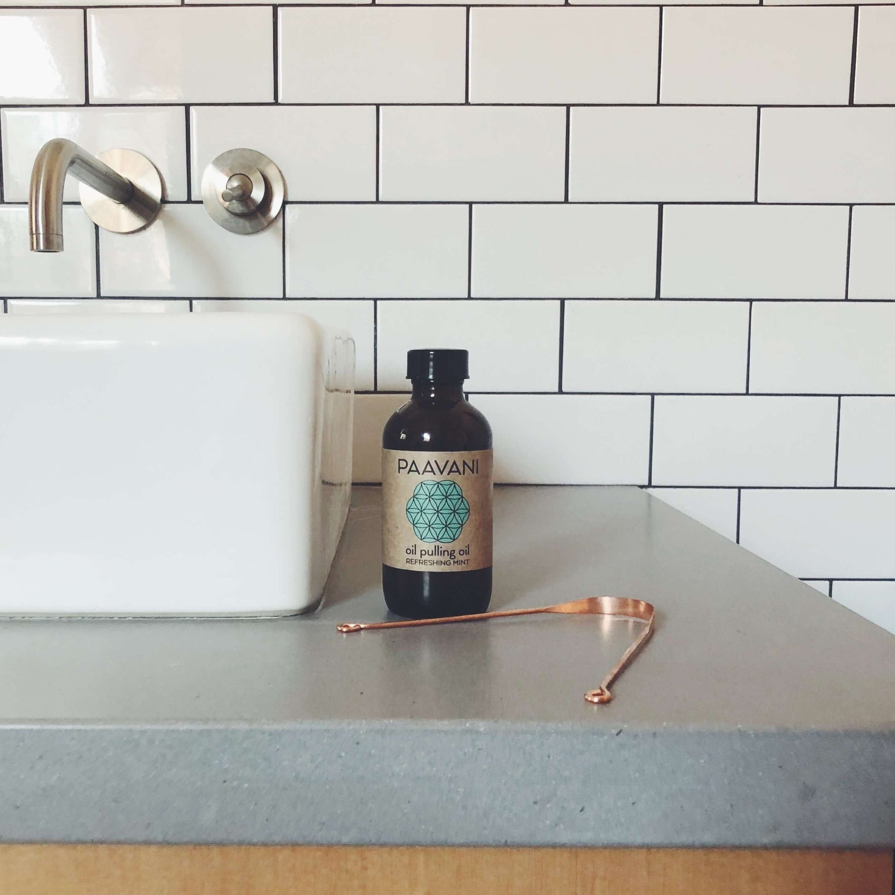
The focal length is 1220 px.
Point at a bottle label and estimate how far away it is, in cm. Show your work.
Pixel: (436, 510)
Edges: (430, 452), (443, 571)
Size in the image = √((443 − 430)² + (571 − 452)²) = 120 px
True size ≈ 5.1 cm
Distance from the camera = focal length × true size / size in the image = 1220 × 5.1 / 120 = 51.9 cm
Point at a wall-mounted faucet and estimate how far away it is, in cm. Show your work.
Pixel: (140, 190)
Edges: (29, 192), (283, 188)
Size in the image = √((283 − 29)² + (192 − 188)²) = 254 px
True size ≈ 16.8 cm
Distance from the camera = focal length × true size / size in the image = 1220 × 16.8 / 254 = 80.7 cm
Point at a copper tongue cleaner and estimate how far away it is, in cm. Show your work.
Pixel: (566, 608)
Edges: (343, 623), (654, 631)
Size in the image = √((654 − 343)² + (631 − 623)²) = 311 px
True size ≈ 13.8 cm
Distance from the camera = focal length × true size / size in the image = 1220 × 13.8 / 311 = 54.1 cm
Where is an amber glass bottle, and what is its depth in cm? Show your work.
Pixel: (437, 494)
Edges: (437, 349), (437, 615)
Size in the image = 615 − 349 = 266 px
True size ≈ 11.5 cm
Distance from the camera = focal length × true size / size in the image = 1220 × 11.5 / 266 = 52.7 cm
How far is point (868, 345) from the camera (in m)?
0.822
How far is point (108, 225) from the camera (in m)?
0.816
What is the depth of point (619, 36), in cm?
79.9
